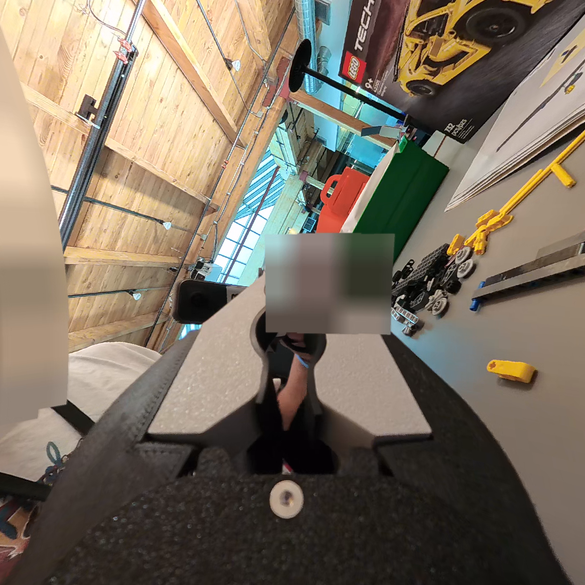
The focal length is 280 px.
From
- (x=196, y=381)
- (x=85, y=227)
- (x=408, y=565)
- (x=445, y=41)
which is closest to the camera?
(x=408, y=565)

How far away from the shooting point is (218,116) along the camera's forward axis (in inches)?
173.26

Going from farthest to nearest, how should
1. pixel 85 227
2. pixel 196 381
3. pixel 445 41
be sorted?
pixel 85 227 > pixel 445 41 > pixel 196 381

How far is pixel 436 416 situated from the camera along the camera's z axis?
0.066 meters

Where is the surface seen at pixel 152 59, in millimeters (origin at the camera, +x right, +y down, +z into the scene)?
(-1483, -2449, 3109)

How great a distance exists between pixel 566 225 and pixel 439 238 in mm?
217

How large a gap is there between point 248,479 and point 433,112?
0.608m

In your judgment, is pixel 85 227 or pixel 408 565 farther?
pixel 85 227

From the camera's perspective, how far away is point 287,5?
4532mm

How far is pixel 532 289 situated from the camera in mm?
171

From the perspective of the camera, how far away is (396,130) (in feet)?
10.849

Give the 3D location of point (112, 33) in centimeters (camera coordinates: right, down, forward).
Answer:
(-159.4, -226.6, 260.4)

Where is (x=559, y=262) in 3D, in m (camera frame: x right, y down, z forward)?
(0.142, -0.015, 0.152)

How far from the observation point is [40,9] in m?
2.090

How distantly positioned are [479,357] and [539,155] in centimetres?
19.5

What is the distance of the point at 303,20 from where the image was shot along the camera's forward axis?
161.26 inches

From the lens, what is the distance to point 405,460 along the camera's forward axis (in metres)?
0.058

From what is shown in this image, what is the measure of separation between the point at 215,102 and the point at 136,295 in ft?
9.822

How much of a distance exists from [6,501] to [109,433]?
233 millimetres

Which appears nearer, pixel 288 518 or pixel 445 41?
pixel 288 518

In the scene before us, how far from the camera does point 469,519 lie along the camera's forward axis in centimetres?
4.8

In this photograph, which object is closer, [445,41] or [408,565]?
[408,565]

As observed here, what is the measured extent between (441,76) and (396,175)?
0.478 feet
